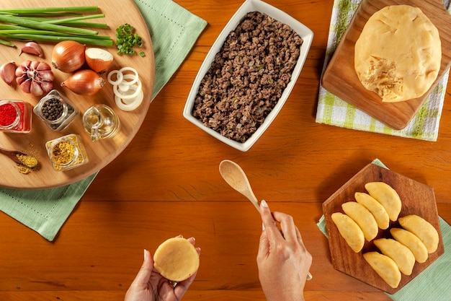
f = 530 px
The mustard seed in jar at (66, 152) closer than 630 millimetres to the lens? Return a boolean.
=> false
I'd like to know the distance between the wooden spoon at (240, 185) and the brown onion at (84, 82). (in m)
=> 0.323 metres
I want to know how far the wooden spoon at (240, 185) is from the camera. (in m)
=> 0.954 metres
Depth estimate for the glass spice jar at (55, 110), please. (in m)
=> 0.900 metres
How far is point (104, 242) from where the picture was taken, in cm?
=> 100.7 centimetres
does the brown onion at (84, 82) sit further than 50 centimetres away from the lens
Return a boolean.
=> true
